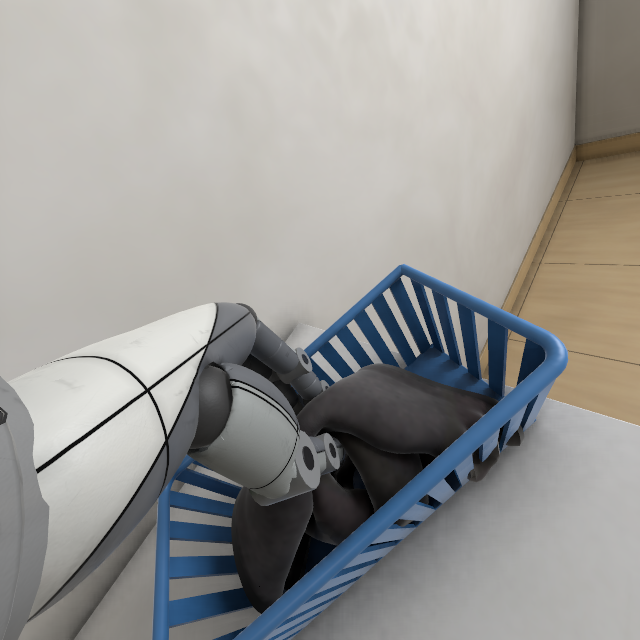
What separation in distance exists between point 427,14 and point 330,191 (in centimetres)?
37.4

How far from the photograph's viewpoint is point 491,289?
91.0 cm

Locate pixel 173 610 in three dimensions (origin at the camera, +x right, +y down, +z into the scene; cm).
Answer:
(-8.3, 16.4, 16.0)

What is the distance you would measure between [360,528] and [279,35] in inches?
18.06

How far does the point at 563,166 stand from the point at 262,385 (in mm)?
1714

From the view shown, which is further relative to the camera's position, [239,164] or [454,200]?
[454,200]

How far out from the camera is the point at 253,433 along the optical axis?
3.32 inches

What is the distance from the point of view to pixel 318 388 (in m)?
0.175

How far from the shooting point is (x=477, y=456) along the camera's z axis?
172 mm

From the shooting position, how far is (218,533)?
0.708ft

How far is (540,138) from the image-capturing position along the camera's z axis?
96.5 cm

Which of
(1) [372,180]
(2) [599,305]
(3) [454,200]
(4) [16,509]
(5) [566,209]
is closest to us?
(4) [16,509]

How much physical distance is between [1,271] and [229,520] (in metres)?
0.278

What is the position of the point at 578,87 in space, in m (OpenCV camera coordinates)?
(1.043, -0.938, 1.140)

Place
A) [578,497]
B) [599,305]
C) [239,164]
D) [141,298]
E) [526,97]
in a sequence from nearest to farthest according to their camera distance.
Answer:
[578,497]
[141,298]
[239,164]
[526,97]
[599,305]

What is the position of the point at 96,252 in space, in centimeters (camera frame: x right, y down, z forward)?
(-19.4, -5.9, 24.6)

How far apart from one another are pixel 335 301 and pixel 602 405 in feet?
2.786

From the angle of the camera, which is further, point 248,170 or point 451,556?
point 248,170

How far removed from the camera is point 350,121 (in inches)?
15.97

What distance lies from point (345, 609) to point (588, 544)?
0.146m

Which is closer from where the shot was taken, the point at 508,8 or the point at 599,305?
the point at 508,8

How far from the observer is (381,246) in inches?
19.78

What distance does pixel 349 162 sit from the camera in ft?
1.372
